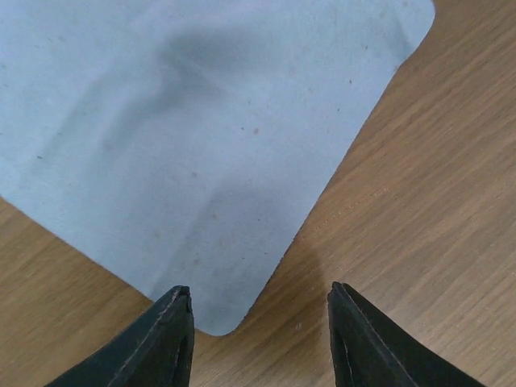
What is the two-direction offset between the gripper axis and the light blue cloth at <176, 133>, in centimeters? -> Left by 2.8 centimeters and up by 4.3 centimeters
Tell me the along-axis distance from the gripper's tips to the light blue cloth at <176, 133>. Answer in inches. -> Approx. 1.3 inches
